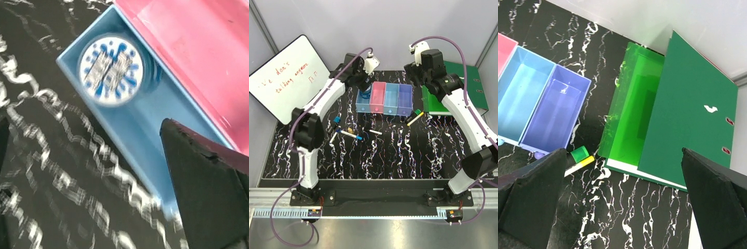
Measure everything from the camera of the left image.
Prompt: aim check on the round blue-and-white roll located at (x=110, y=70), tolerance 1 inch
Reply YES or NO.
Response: NO

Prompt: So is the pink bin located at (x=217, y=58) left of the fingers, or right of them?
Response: The pink bin located at (x=217, y=58) lies to the gripper's right.

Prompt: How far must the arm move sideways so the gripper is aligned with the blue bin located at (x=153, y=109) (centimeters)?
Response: The lateral offset of the blue bin located at (x=153, y=109) from the gripper fingertips is 7.1 centimeters right.

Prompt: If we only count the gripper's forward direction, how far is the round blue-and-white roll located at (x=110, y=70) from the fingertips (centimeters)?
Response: Only counting the approach direction, the round blue-and-white roll located at (x=110, y=70) is forward of the fingertip plane by 8.6 centimeters.

